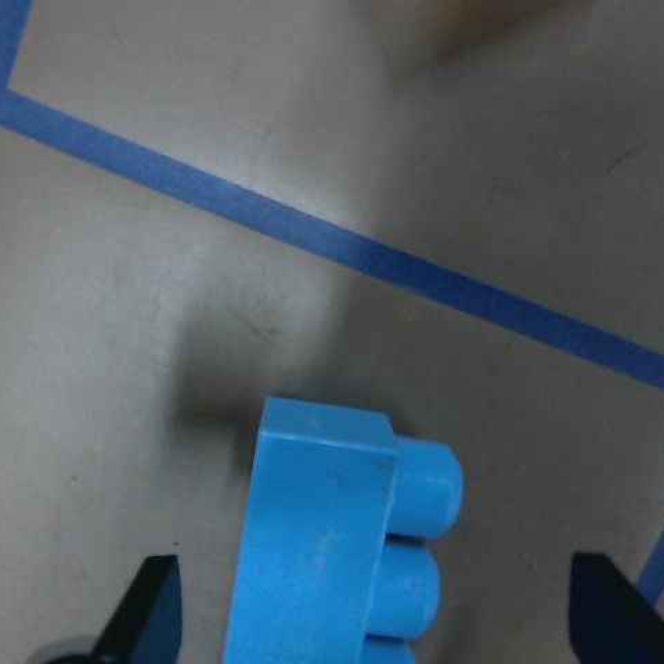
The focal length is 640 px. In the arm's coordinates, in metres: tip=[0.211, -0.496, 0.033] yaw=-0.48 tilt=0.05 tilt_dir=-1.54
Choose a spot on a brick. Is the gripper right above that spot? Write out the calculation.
Brick: at (327, 540)
Going straight down, the gripper lands at: (376, 545)
Gap right in the image: about -0.013 m
Gap up in the image: about 0.001 m
Image right, in the arm's axes = (cos(yaw), sin(yaw)) = (cos(-0.48), sin(-0.48)) = (0.887, -0.462)
Image up, in the arm's axes = (-sin(yaw), cos(yaw)) = (0.462, 0.887)
Move = gap right * image right + gap up * image up = -0.013 * (0.887, -0.462) + 0.001 * (0.462, 0.887) = (-0.011, 0.007) m
New position = tip + move = (0.211, -0.496) + (-0.011, 0.007) = (0.200, -0.489) m
Distance to move = sqrt((-0.011)^2 + 0.007^2) = 0.013 m
Lined up (within 0.02 m)? 0.013 < 0.02, so yes
